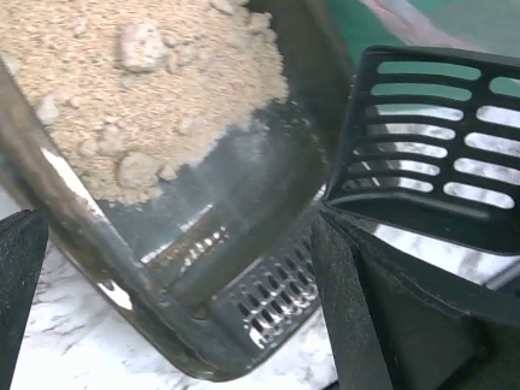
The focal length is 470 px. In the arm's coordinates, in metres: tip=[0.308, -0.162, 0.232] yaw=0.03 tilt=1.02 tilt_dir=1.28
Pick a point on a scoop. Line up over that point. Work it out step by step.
Scoop: at (459, 151)
Going straight down, the gripper lands at: (82, 210)
Gap right in the picture ~ 0.161 m
Gap up in the picture ~ 0.029 m
Picture right, in the arm's axes = (cos(yaw), sin(yaw)) = (cos(0.03), sin(0.03)) = (1.000, 0.030)
Picture up, in the arm's axes = (-sin(yaw), cos(yaw)) = (-0.030, 1.000)
Move = gap right * picture right + gap up * picture up = 0.161 * (1.000, 0.030) + 0.029 * (-0.030, 1.000) = (0.160, 0.034) m
New position = tip + move = (0.308, -0.162) + (0.160, 0.034) = (0.468, -0.128) m
Distance to move = sqrt(0.160**2 + 0.034**2) = 0.164 m
Lined up already (within 0.02 m)? 0.164 >= 0.02, so no
